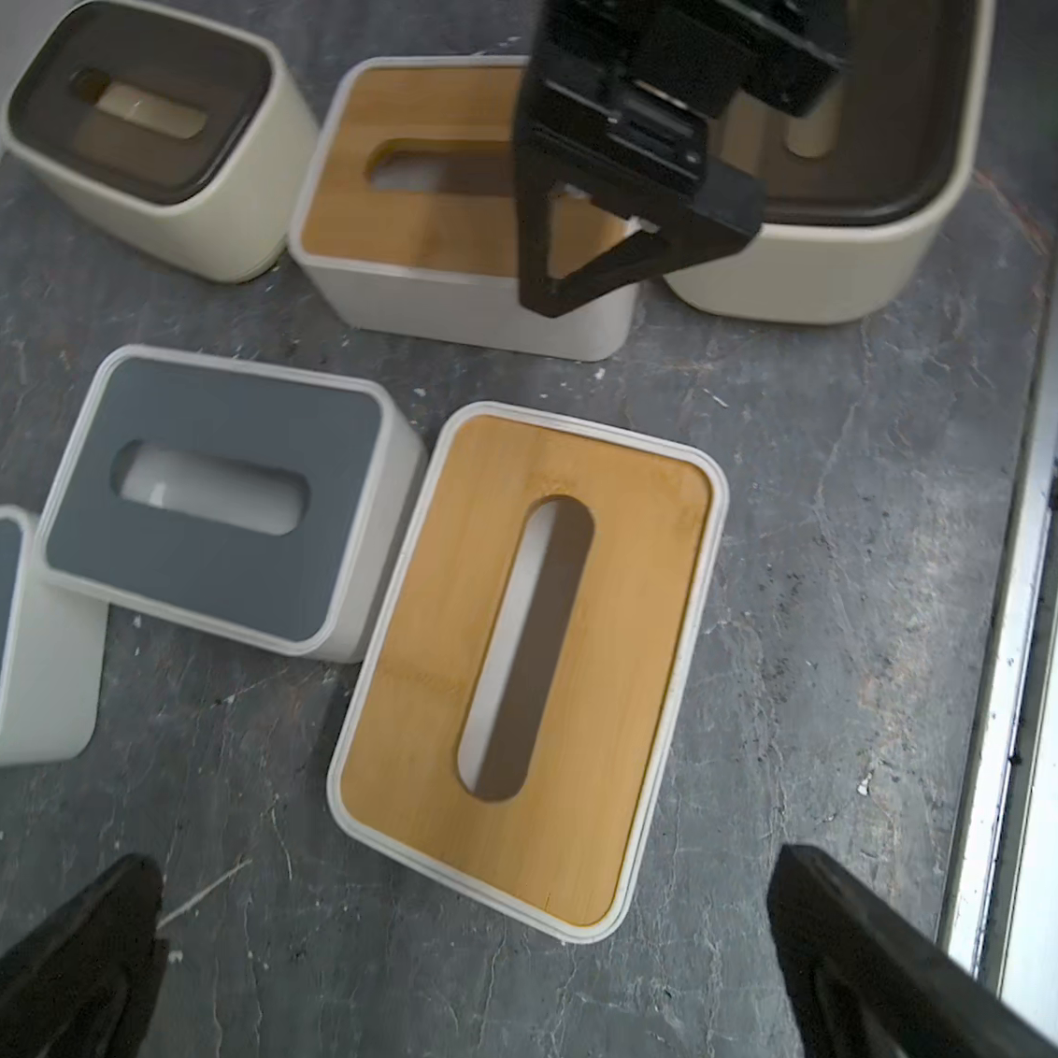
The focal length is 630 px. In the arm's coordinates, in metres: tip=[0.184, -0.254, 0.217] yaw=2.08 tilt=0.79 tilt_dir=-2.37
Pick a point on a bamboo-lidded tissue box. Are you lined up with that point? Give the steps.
Bamboo-lidded tissue box: pixel (508, 726)
Spot straight below the gripper: (566, 801)
Error right in the picture ≈ -0.020 m
Error up in the picture ≈ 0.025 m
Picture right, in the arm's axes = (cos(yaw), sin(yaw)) = (cos(2.08), sin(2.08)) = (-0.487, 0.873)
Picture up, in the arm's axes = (-sin(yaw), cos(yaw)) = (-0.873, -0.487)
Move = error right × picture right + error up × picture up = -0.020 × (-0.487, 0.873) + 0.025 × (-0.873, -0.487) = (-0.012, -0.030) m
Target = tip + move = (0.184, -0.254) + (-0.012, -0.030) = (0.172, -0.284) m
Distance to move = √((-0.012)² + (-0.030)²) = 0.032 m
Lined up (within 0.02 m)? 0.032 ≥ 0.02, so no
